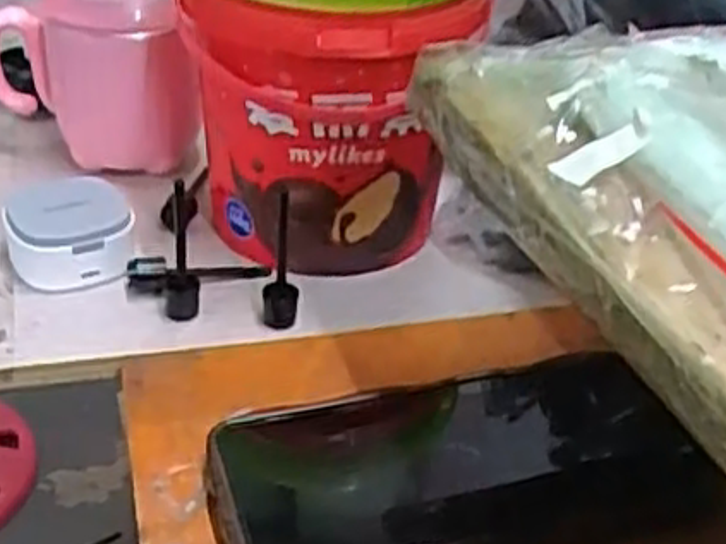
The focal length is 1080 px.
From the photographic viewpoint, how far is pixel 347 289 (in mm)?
485

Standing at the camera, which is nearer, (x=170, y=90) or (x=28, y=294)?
(x=28, y=294)

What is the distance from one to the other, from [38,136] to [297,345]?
0.222 m

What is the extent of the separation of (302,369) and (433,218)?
0.116 m

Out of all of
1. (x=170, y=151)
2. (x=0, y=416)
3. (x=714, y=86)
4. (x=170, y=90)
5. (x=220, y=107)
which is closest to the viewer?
(x=714, y=86)

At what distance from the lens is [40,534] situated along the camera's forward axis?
125.2 cm

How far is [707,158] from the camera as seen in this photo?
26.5 centimetres

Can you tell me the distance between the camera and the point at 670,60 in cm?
31.6

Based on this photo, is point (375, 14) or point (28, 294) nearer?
point (375, 14)

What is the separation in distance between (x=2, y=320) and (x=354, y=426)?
0.579 feet

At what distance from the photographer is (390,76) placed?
426 mm

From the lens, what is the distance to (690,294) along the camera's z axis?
24.2 cm

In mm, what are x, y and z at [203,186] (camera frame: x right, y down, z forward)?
(-81, -44, 546)

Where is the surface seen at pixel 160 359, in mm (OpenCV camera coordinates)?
(-81, 35, 430)

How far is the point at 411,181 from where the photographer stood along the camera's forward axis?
0.471 meters

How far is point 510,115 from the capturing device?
313 millimetres

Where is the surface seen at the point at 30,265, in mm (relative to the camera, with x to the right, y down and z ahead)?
(-143, -3, 459)

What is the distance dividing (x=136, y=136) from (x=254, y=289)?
0.153m

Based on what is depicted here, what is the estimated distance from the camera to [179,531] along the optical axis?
35.4 centimetres

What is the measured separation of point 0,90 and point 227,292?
18.3 cm

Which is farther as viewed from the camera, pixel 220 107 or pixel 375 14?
pixel 220 107

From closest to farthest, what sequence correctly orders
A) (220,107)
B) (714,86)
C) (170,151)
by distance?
(714,86) → (220,107) → (170,151)
